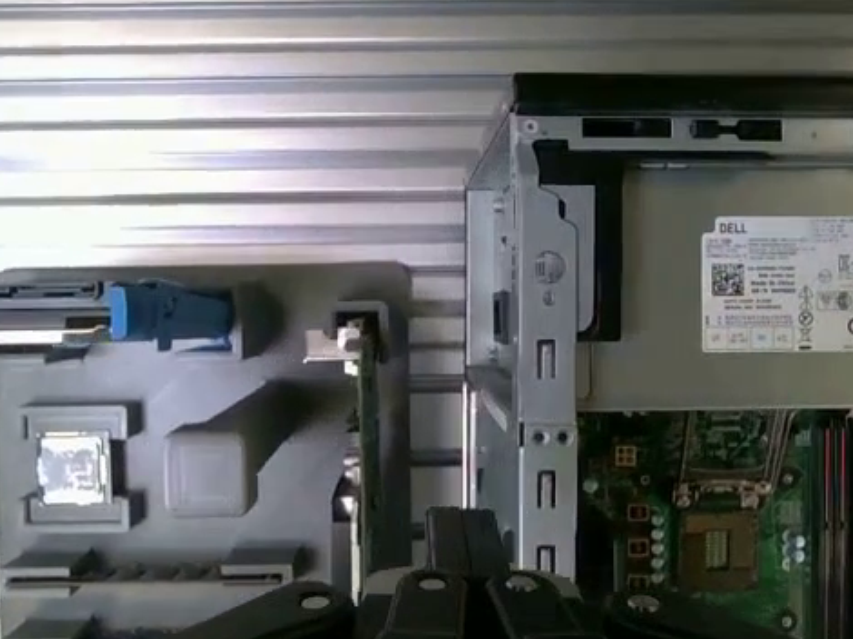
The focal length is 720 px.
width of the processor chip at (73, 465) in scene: 0.037 m
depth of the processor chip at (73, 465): 0.358 m
